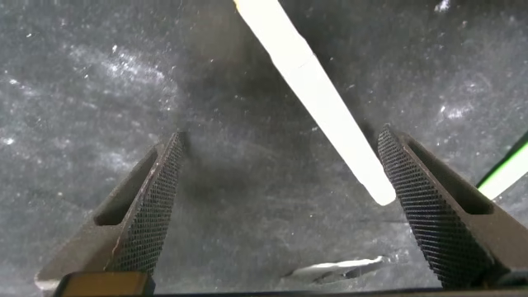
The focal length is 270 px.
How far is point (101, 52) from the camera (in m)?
0.106
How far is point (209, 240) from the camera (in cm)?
17.9
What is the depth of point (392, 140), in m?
0.110
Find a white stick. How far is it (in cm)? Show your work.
Position in the image: (294, 58)
Opposite edges: (305, 106), (333, 87)
Apparent span = √((333 - 305)² + (106 - 87)²) = 34 px
True span ≈ 1.6 cm
Distance from the camera = focal length × true span / apparent span = 270 × 1.6 / 34 = 12.7 cm
